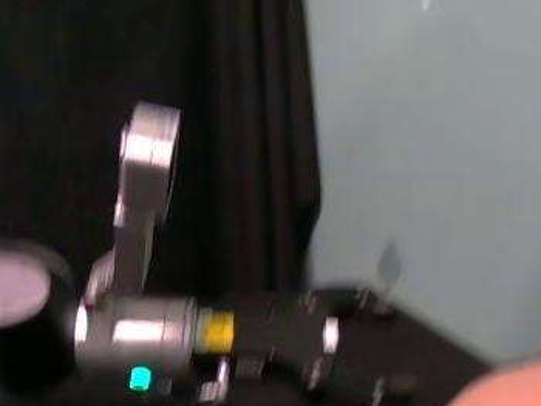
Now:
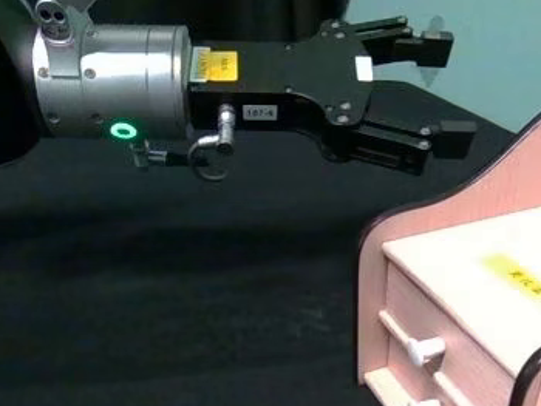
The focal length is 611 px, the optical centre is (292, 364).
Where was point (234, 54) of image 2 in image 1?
[230, 325]
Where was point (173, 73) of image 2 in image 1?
[183, 339]
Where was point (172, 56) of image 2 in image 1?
[183, 327]
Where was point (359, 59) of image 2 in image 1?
[327, 328]
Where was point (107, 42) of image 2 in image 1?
[133, 314]
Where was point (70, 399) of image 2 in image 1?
out of view
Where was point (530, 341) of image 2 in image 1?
out of view
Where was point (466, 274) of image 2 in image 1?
out of view
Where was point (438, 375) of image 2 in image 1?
out of view
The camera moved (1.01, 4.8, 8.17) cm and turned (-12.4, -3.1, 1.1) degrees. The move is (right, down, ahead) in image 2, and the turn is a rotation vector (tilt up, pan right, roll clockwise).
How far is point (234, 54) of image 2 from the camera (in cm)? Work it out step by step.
In image 1: (230, 325)
Lens distortion: small
With the camera's turn undone = (230, 325) rotated by (12.4, 3.1, -1.1) degrees = (260, 190)
Disparity in y = 190 - 54 = 136 px
Pixels from centre = 190 - 364 = -174 px
Depth = (focal length * move down - pixels from centre * move ahead) / disparity = (611 * 4.8 - (-174) * 8.17) / 136 = (2932.8 - (-1421.58)) / 136 = 4354.38 / 136 = 32.0 cm
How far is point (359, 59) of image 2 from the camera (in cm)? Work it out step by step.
In image 1: (327, 328)
Lens distortion: small
With the camera's turn undone = (327, 328) rotated by (12.4, 3.1, -1.1) degrees = (360, 190)
Disparity in y = 190 - 59 = 131 px
Pixels from centre = 190 - 364 = -174 px
Depth = (focal length * move down - pixels from centre * move ahead) / disparity = (611 * 4.8 - (-174) * 8.17) / 131 = (2932.8 - (-1421.58)) / 131 = 4354.38 / 131 = 33.2 cm
